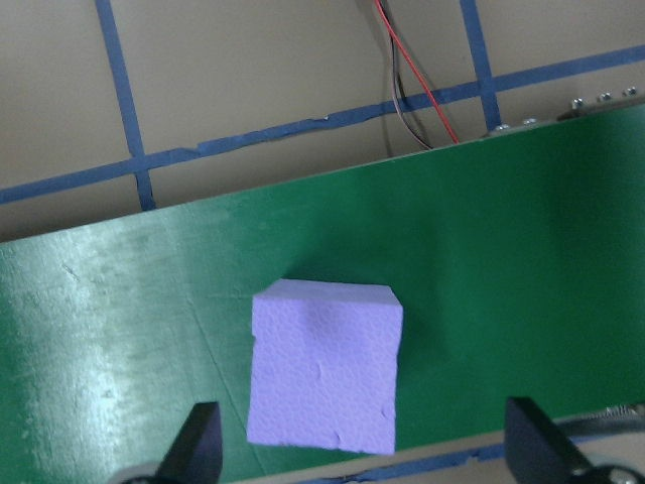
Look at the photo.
**Question:** Is the surface at [630, 357] more distant from the camera than 4 in?
**Answer:** Yes

**Question:** Depth estimate for the surface at [105, 298], please.
**Answer:** 9.6 in

**Question:** Which lies at the greater depth: the surface at [433, 87] or the surface at [162, 225]?
**Answer:** The surface at [433, 87]

**Question:** I'd like to know the distance between the surface at [105, 298] and the surface at [10, 282].
**Answer:** 2.0 in

**Question:** From where this photo was taken, how far away is the surface at [273, 388]?
**Answer:** 7.5 in

**Question:** What's the range from the camera to the surface at [168, 87]?
**Answer:** 12.4 in

**Question:** Now find how far the surface at [630, 357] is from the surface at [162, 225].
**Answer:** 9.8 in

